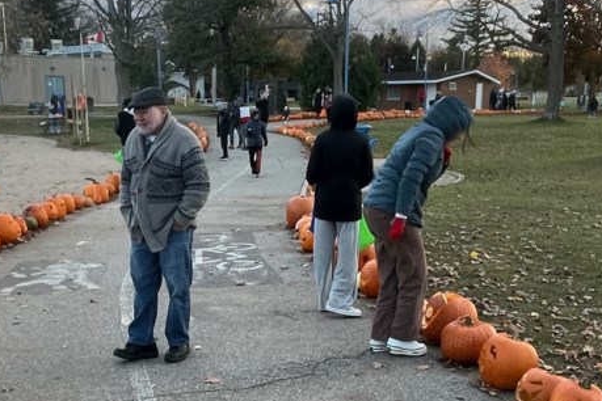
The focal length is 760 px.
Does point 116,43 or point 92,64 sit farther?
point 92,64

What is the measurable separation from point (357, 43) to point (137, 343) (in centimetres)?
5662

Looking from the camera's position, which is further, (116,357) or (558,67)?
(558,67)

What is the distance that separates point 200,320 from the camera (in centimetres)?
691

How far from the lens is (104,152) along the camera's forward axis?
26.0 meters

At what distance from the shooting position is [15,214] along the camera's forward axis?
41.9 ft

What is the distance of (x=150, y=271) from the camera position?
18.7 ft

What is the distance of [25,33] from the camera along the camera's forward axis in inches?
2518

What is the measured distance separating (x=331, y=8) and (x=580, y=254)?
44750 mm

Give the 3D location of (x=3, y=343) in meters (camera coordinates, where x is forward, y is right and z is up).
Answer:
(6.15, -2.50, -1.20)

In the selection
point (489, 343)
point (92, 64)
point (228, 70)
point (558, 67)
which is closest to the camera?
point (489, 343)

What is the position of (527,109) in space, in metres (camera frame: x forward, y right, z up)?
(62.91, 18.09, 7.15)

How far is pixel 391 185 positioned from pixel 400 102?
64899 millimetres

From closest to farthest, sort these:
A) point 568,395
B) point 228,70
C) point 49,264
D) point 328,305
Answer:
point 568,395 < point 328,305 < point 49,264 < point 228,70

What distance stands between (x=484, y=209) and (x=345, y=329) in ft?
24.9

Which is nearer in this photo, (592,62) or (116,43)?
(116,43)

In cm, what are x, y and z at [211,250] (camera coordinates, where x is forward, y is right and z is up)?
(1002, -119, -68)

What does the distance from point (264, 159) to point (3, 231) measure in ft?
43.6

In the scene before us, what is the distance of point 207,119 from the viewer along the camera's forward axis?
45.1m

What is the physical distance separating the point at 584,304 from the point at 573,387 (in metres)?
3.07

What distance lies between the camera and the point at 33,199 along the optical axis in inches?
584

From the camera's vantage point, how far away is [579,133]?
32.5m

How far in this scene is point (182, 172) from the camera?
5.59 metres
